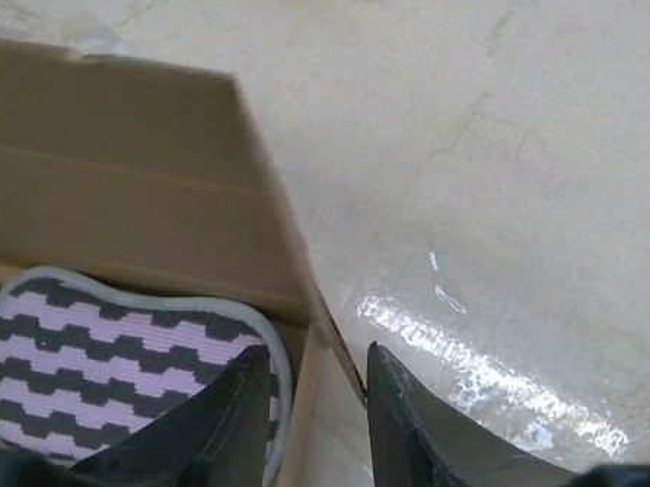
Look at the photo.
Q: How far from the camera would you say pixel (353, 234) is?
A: ~27.1 centimeters
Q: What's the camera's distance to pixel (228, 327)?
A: ~22.8 centimeters
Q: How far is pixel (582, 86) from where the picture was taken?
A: ~27.5 centimeters
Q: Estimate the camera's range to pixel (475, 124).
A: ~27.6 centimeters
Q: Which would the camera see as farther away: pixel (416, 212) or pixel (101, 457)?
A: Pixel (416, 212)
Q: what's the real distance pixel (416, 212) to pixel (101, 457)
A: ~21.3 centimeters
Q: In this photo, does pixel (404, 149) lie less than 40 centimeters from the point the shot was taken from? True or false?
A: True
